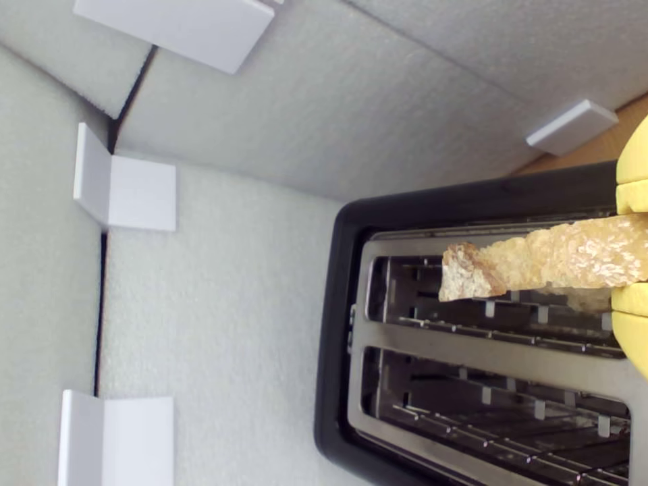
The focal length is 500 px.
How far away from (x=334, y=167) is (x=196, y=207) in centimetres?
16.2

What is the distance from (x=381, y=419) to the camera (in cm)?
39.2

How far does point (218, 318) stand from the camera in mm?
500

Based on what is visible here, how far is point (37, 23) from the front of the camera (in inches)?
14.96

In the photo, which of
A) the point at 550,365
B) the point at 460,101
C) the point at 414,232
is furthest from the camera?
the point at 460,101

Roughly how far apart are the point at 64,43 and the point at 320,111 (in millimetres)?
220

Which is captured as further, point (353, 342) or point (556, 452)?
point (353, 342)

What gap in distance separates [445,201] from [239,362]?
258 mm

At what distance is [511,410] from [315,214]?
319mm

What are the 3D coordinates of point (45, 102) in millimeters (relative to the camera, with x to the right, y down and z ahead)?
(-226, -114, 423)

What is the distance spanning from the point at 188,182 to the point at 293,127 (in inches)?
4.98

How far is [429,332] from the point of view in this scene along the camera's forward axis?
36.5cm

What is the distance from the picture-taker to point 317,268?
0.591 metres

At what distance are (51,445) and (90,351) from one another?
8.6 cm

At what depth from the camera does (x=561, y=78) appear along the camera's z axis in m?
0.484

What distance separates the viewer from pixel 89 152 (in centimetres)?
46.3

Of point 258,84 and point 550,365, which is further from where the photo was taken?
point 258,84

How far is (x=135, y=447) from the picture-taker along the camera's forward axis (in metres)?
0.415

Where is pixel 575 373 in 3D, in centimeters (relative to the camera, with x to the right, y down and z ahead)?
(13.8, 7.2, 27.2)

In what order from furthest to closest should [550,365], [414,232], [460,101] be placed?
[460,101] > [414,232] > [550,365]

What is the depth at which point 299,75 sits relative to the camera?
1.475 ft

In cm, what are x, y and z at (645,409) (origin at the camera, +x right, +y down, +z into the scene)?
(15.6, 8.1, 23.7)
